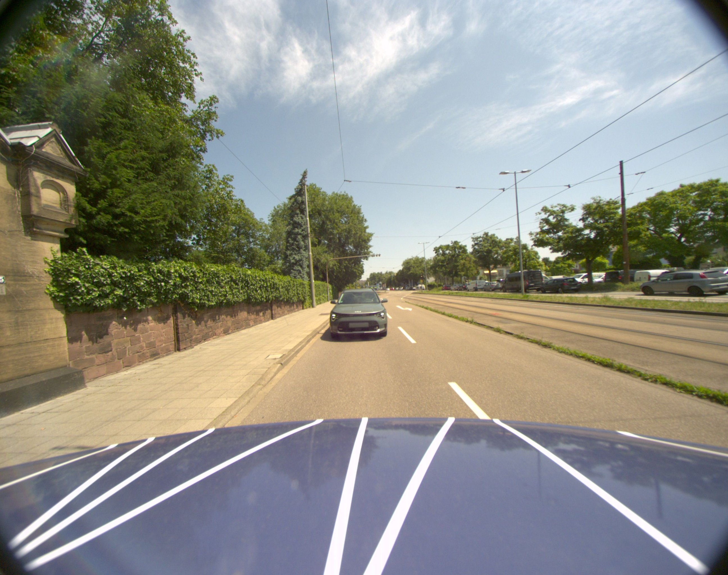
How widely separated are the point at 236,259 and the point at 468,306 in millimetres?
23995

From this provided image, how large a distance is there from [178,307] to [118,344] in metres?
1.66

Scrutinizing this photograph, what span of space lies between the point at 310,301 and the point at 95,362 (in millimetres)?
17318

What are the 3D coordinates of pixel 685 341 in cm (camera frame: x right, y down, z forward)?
(725, 117, 579)

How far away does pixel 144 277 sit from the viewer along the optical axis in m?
5.54

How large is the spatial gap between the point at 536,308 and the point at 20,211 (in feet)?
56.3

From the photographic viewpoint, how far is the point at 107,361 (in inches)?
191

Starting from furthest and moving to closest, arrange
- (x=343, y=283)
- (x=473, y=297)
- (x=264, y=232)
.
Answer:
(x=343, y=283) → (x=264, y=232) → (x=473, y=297)

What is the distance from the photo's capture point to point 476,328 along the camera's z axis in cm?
927

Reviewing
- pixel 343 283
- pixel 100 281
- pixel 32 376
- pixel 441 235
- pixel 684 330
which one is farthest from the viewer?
pixel 343 283

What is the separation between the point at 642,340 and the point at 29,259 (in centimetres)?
1188

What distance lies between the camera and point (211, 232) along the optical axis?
1039 centimetres

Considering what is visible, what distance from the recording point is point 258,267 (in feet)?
101

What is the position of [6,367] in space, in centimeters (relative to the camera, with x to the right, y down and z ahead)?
(-481, 103, 343)

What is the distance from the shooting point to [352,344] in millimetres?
7794

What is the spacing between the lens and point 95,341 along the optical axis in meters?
4.66

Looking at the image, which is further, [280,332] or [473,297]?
[473,297]

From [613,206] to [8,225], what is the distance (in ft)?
115

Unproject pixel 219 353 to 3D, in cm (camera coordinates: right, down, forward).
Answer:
(-395, 170, 691)

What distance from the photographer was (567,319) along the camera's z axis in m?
9.53

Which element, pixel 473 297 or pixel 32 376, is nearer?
pixel 32 376

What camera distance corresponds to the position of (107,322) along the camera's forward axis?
16.1 feet

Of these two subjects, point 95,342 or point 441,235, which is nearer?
point 95,342
